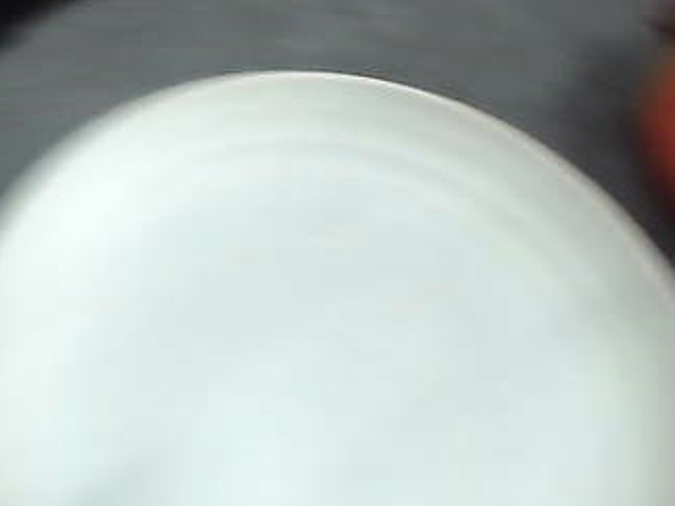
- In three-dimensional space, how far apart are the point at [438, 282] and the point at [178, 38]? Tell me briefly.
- About 116mm, straight-line.
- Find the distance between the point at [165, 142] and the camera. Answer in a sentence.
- The point at [165, 142] sits about 269mm away.
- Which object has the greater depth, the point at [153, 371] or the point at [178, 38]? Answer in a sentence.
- The point at [178, 38] sits farther back.
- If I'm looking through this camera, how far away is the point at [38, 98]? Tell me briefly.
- Maybe 292mm.
